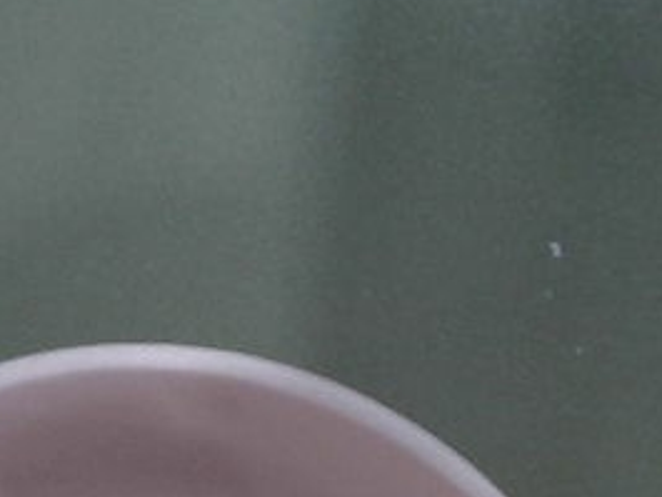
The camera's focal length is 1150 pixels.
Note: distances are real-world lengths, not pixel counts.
point 246,63 distance from point 236,86:
4 mm
distance from point 558,236 to point 423,16:
46 mm
point 558,236 distance to camera:
203 mm
